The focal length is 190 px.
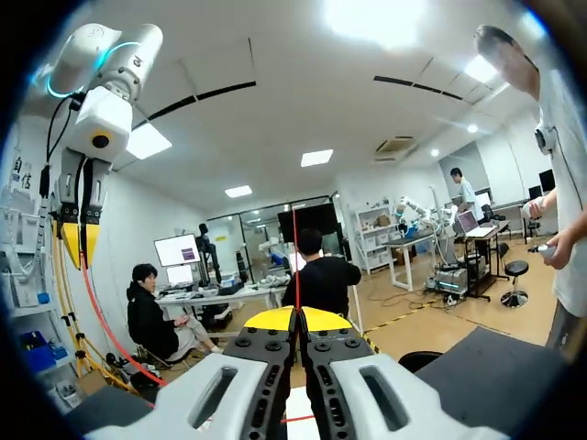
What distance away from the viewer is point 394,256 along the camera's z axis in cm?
409.9

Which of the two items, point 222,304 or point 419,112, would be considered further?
point 222,304

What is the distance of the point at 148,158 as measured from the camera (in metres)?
2.029

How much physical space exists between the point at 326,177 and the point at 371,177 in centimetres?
119.6

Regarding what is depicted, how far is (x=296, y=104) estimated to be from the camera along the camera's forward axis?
6.326ft

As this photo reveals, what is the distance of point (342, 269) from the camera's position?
4.348 ft

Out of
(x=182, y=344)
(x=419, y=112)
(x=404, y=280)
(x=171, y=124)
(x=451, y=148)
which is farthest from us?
(x=451, y=148)

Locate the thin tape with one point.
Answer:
(295,252)

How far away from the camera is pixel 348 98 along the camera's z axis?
6.317ft

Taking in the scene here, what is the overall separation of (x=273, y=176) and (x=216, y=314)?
119.28 inches

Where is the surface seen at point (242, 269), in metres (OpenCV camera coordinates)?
(-1.460, 1.173, 4.816)

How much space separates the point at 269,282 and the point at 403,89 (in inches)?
107.66

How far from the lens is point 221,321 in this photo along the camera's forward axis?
275.9 centimetres

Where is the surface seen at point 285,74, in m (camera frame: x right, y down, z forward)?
(-0.121, -1.416, 1.428)

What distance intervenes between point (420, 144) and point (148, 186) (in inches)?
226.74

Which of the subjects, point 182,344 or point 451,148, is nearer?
point 182,344

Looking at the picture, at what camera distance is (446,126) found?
2567 mm

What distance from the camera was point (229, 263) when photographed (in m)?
5.106
